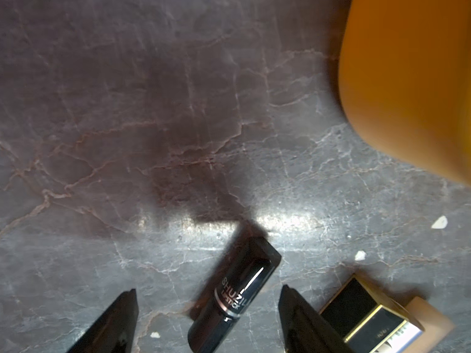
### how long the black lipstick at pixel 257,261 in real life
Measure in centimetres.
approx. 7.5 cm

